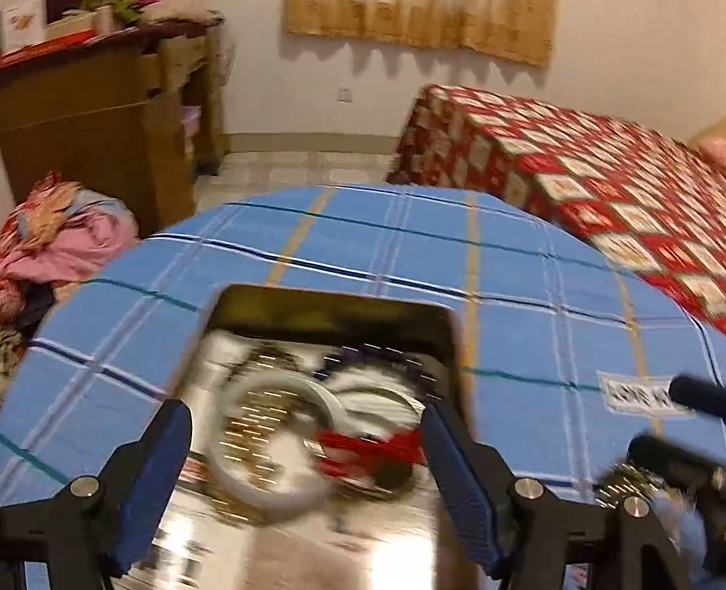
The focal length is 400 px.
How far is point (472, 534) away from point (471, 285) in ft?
0.892

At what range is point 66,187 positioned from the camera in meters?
0.905

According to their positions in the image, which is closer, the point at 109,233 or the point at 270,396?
the point at 270,396

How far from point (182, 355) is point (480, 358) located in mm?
200

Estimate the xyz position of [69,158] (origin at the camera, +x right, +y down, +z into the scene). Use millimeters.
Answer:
(-859, -421, 921)

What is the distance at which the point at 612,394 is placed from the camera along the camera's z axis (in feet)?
0.827

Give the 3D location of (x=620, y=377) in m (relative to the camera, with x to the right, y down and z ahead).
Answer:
(0.204, 0.062, 0.264)

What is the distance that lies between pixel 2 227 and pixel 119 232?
19.12 inches

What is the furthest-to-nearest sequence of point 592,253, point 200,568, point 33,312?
1. point 33,312
2. point 592,253
3. point 200,568

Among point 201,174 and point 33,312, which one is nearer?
point 33,312

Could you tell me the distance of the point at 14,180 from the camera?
0.911 metres

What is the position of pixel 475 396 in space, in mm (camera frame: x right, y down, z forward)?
(73, 64, 247)

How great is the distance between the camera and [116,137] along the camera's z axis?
3.026 ft

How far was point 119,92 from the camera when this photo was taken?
2.771 feet

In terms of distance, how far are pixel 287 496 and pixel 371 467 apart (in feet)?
0.160

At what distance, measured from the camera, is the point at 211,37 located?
4.925 ft

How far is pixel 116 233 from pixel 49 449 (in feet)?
3.179

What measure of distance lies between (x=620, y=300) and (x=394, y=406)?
25.3 centimetres

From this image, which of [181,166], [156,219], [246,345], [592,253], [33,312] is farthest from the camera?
[181,166]

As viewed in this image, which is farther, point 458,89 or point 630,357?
point 458,89

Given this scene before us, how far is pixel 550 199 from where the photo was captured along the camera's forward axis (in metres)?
0.592

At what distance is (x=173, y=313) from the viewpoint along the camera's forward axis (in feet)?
0.865

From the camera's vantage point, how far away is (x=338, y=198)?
419 millimetres
